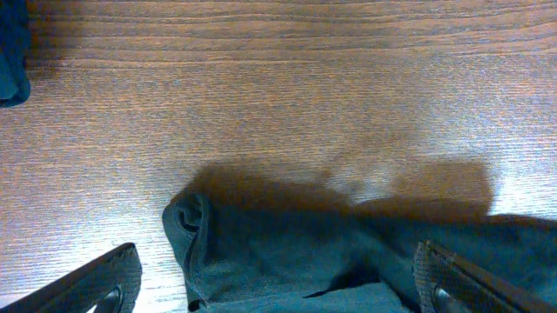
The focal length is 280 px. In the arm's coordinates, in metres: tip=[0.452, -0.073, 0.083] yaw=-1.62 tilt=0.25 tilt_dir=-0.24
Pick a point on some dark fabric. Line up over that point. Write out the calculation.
Dark fabric: at (16, 16)
Going straight down, the gripper lands at: (271, 181)
Offset right in the image ≈ -0.130 m
Offset up in the image ≈ 0.092 m
Image right, in the arm's axes = (cos(yaw), sin(yaw)) = (cos(-1.62), sin(-1.62)) = (-0.049, -0.999)
Image up, in the arm's axes = (-sin(yaw), cos(yaw)) = (0.999, -0.049)
Move = offset right × image right + offset up × image up = -0.130 × (-0.049, -0.999) + 0.092 × (0.999, -0.049) = (0.098, 0.125) m
Goal = tip + move = (0.452, -0.073) + (0.098, 0.125) = (0.550, 0.052) m
Length of the move = √(0.098² + 0.125²) = 0.159 m
Lined up to begin with (within 0.02 m)? 0.159 ≥ 0.02, so no
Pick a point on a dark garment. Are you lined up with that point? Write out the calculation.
Dark garment: at (298, 261)
Going straight down, the gripper lands at: (271, 181)
Offset right in the image ≈ 0.017 m
Offset up in the image ≈ -0.050 m
Image right, in the arm's axes = (cos(yaw), sin(yaw)) = (cos(-1.62), sin(-1.62)) = (-0.049, -0.999)
Image up, in the arm's axes = (-sin(yaw), cos(yaw)) = (0.999, -0.049)
Move = offset right × image right + offset up × image up = 0.017 × (-0.049, -0.999) + (-0.050) × (0.999, -0.049) = (-0.051, -0.015) m
Goal = tip + move = (0.452, -0.073) + (-0.051, -0.015) = (0.401, -0.088) m
Length of the move = √((-0.051)² + (-0.015)²) = 0.053 m
Lined up (within 0.02 m)? 0.053 ≥ 0.02, so no
